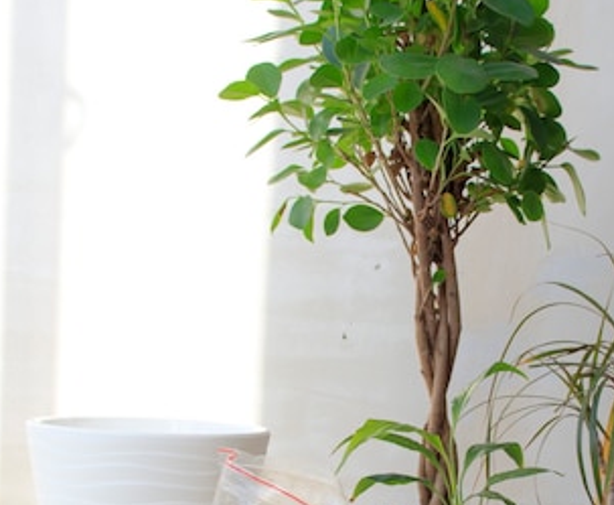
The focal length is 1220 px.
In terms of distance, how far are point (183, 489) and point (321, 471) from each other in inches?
7.7

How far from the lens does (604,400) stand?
2752mm

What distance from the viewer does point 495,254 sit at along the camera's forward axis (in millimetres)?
2713

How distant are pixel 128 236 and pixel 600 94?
3.68 feet

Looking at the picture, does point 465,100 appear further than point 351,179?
No

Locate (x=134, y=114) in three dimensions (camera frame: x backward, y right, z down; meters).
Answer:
(-2.67, -0.37, -0.29)

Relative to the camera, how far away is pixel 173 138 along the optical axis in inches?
105

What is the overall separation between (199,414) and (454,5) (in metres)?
1.27

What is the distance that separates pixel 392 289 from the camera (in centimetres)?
269

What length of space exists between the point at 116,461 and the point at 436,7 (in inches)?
29.5

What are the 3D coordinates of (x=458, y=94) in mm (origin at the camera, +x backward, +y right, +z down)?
(-1618, 201, -207)

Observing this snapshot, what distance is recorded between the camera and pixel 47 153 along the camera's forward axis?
265cm

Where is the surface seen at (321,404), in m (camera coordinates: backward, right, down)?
(-2.66, 0.03, 0.33)

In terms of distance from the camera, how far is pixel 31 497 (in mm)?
2577

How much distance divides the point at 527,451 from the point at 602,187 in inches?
25.0

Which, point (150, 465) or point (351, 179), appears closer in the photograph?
point (150, 465)

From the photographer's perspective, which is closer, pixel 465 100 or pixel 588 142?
pixel 465 100

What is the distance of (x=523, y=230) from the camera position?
275cm

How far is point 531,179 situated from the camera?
182 centimetres

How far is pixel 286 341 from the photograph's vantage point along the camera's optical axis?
8.71ft

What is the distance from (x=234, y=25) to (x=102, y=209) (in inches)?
19.4
